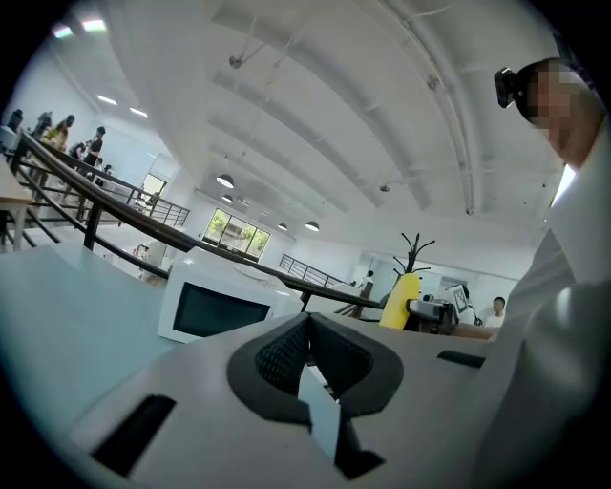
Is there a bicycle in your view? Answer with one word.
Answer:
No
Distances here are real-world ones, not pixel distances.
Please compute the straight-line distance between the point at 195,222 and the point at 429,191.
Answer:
approx. 8.64 meters
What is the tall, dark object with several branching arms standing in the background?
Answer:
It looks like a coat rack.
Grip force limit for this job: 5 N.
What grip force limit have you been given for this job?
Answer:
The grip force limit for this job is 5 N.
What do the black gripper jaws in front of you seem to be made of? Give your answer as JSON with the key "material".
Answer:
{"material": "plastic or rubber"}
